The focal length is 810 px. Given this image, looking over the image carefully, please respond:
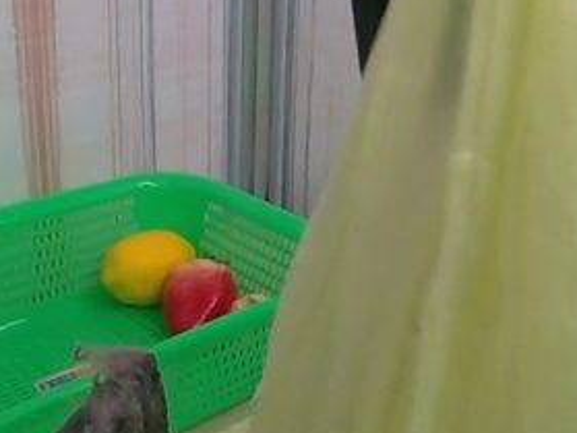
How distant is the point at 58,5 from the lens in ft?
2.314

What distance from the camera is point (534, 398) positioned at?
0.066 metres

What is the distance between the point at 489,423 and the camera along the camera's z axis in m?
0.068

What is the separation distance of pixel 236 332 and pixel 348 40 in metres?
0.434

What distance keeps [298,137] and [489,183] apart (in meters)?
0.885

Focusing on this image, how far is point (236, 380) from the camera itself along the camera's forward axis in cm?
58.6

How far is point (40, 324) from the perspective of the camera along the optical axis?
0.690 metres

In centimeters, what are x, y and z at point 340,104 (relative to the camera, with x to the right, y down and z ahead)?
(5.8, -12.7, 90.2)

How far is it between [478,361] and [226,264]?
649mm

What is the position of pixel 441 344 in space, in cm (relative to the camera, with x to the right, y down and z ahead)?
(1.3, 1.1, 7.0)

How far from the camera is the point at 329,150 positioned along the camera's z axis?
0.929m

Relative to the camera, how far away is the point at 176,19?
0.831 meters

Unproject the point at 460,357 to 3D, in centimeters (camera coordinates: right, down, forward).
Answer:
(1.4, 1.1, 6.9)

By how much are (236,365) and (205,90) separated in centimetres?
40.9

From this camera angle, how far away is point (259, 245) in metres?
0.698

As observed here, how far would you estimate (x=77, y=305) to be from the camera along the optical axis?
0.718m
